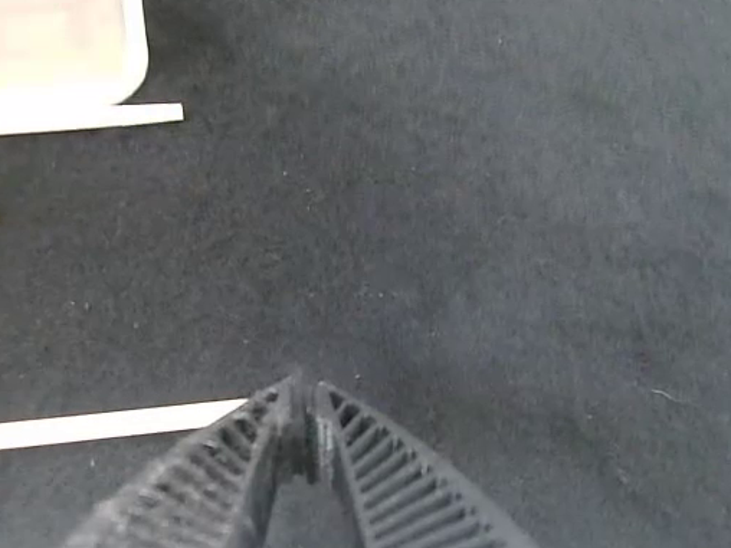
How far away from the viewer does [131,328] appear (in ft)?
0.531

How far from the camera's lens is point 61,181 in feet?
0.571

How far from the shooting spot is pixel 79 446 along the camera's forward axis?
0.497ft

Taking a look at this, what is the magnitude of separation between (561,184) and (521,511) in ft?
0.301

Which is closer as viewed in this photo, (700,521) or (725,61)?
(700,521)

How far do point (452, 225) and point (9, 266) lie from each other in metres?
0.117

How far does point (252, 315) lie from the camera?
0.167 metres

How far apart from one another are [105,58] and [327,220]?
79 millimetres

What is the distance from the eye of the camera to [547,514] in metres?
0.161

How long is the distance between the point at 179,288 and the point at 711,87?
0.172 meters

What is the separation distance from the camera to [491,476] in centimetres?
16.2

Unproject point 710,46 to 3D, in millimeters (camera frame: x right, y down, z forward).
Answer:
(109, -72, 214)

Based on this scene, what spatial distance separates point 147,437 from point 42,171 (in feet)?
0.255

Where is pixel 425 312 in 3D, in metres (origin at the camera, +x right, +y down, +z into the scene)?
(0.016, 0.010, 0.174)

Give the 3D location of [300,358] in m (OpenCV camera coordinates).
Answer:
(-0.017, 0.022, 0.166)

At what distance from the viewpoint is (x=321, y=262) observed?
0.574 feet

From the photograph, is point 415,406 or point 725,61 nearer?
point 415,406

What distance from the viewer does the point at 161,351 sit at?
16.1cm

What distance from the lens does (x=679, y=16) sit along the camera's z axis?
21.7 cm

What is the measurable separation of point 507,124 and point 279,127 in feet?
0.220

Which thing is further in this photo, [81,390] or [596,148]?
[596,148]
